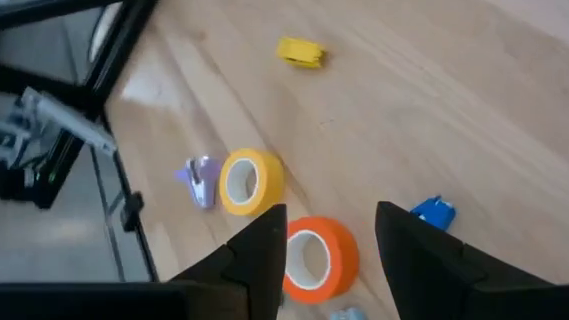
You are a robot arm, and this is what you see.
<question>How far apart are the point at x=298, y=142 and the point at x=310, y=232 in real space, point to point? Give it in inches. Number only.</question>
<answer>3</answer>
<question>Can you tell how far the point at x=254, y=50 is from the camera? Give it in inches. Number only.</question>
<answer>13</answer>
<question>Okay, the point at x=310, y=232 versus the point at x=298, y=142: which one's closer to the camera?</question>
<answer>point at x=310, y=232</answer>
